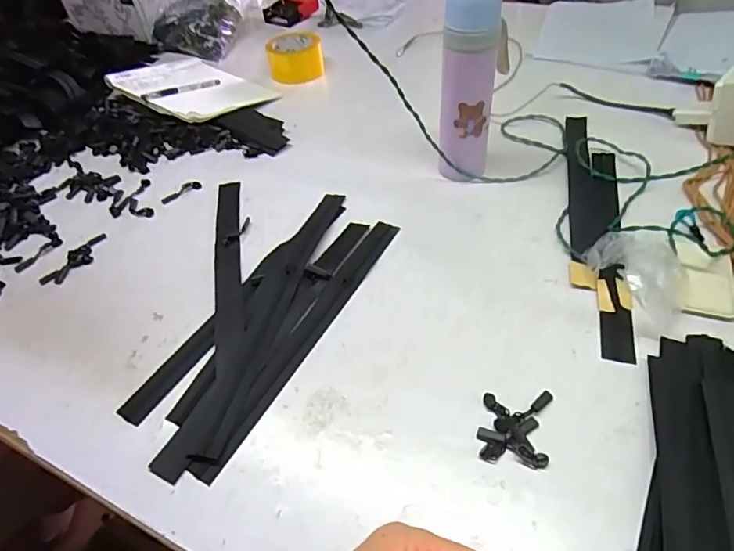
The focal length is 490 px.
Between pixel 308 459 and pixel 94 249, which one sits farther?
pixel 94 249

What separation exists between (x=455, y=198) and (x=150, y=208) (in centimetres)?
41.4

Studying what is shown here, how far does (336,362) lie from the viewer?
0.48 m

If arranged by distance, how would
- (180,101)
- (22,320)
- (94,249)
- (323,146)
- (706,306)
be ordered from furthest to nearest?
1. (180,101)
2. (323,146)
3. (94,249)
4. (22,320)
5. (706,306)

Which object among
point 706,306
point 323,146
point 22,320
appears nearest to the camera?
point 706,306

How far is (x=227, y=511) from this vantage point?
398 mm

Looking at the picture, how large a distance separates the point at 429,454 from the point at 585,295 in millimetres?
242

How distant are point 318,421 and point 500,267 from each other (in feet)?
0.88

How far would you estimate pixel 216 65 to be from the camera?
0.98 m

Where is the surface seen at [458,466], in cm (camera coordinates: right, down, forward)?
(7.7, 15.9, 40.9)

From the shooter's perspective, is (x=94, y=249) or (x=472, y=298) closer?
(x=472, y=298)

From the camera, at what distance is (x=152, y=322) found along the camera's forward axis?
0.54 metres

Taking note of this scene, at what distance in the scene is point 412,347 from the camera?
1.613 ft

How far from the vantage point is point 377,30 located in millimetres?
1036

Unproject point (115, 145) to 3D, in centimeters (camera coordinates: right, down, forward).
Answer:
(-39.7, -20.5, 77.4)

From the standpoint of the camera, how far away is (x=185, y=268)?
0.59 meters

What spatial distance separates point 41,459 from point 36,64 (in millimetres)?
721

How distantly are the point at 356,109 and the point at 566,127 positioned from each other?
345 mm

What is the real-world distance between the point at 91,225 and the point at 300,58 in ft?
1.56

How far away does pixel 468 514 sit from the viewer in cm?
38.5

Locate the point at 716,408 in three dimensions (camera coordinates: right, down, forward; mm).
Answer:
(291, 111, 409)

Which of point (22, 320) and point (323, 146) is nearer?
point (22, 320)

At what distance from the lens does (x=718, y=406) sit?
40.9 centimetres
